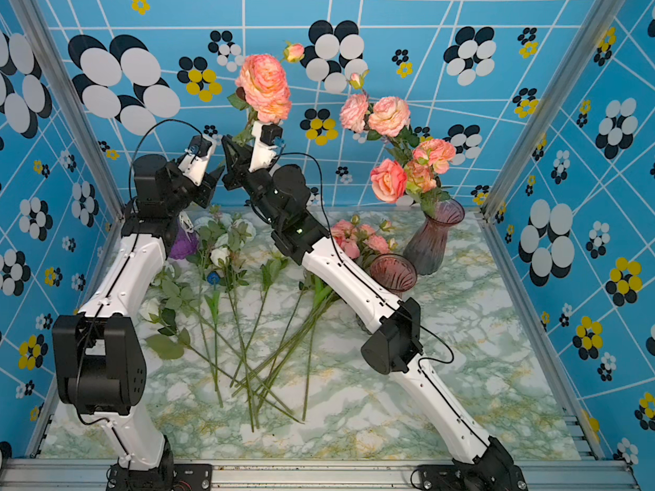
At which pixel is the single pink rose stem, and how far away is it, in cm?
(389, 180), 68.3 cm
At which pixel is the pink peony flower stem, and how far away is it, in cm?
(384, 118), 74.9 cm
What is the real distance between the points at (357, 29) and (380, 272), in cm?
54.2
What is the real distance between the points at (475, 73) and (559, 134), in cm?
26.4
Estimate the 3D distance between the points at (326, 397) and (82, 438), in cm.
52.3
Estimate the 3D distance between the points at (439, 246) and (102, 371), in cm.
82.5
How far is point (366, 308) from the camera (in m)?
0.641
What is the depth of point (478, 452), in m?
0.653
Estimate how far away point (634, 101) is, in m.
0.762
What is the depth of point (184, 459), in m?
0.788
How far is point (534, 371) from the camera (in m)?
0.899
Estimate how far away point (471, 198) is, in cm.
122.9
